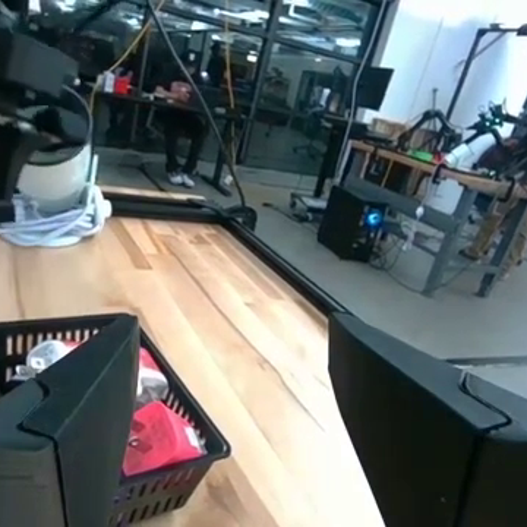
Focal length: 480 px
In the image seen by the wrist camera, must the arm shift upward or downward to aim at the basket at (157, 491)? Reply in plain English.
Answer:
Down, in the camera frame.
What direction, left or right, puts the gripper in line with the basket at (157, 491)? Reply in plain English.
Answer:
Left, I think.
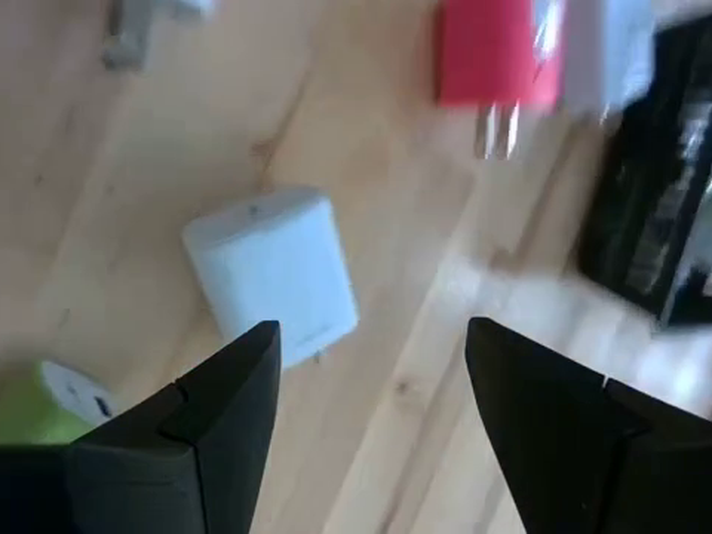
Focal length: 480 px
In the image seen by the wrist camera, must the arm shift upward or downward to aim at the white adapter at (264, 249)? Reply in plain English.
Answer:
Up, in the camera frame.
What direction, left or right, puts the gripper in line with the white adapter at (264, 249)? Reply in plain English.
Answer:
Left, I think.
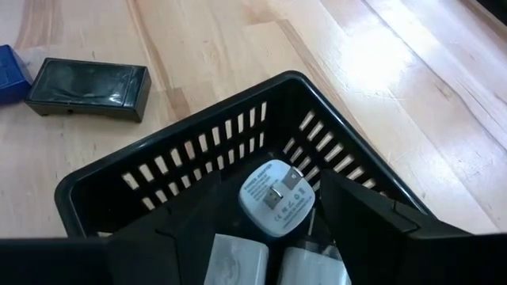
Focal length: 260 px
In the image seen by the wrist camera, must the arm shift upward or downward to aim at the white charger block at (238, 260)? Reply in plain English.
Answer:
Down, in the camera frame.
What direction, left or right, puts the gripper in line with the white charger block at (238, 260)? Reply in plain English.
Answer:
Left, I think.
